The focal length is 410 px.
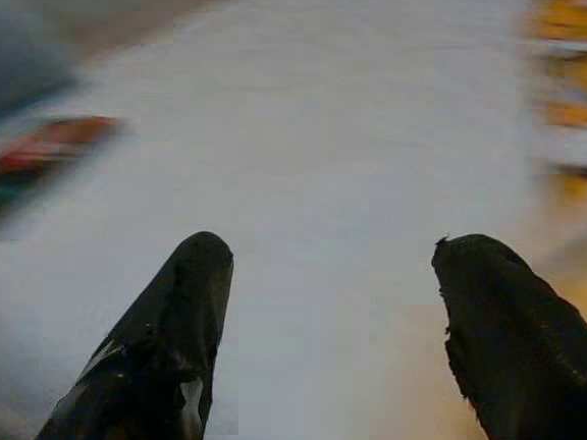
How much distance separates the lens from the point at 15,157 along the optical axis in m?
0.504

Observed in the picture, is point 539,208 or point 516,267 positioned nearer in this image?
point 516,267

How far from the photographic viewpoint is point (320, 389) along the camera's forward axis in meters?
0.232

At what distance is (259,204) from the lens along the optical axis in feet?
1.234

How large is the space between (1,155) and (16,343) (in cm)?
30.8

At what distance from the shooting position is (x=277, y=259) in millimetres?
319

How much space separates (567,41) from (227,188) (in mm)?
472

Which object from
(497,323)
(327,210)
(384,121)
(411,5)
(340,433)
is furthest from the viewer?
(411,5)

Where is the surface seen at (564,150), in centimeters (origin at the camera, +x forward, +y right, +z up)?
(35.2, 23.5, 6.1)

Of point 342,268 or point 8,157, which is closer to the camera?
point 342,268

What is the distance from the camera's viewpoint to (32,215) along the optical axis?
0.415 meters

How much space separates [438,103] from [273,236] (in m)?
0.264

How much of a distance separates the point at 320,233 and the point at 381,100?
0.238m

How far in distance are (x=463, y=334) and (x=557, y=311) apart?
0.024 meters

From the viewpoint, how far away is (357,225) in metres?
0.332

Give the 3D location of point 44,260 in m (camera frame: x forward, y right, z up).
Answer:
(0.366, -0.218, -0.035)

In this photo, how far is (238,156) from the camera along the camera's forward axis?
447 mm

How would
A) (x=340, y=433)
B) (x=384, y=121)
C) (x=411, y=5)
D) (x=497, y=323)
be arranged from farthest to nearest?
(x=411, y=5) > (x=384, y=121) > (x=340, y=433) > (x=497, y=323)

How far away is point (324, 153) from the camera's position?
422 mm

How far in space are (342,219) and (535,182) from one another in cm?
15.8

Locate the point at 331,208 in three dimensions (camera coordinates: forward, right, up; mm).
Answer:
(353, 33, 10)

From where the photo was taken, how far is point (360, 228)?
32.8cm

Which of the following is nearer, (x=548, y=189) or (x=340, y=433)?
(x=340, y=433)
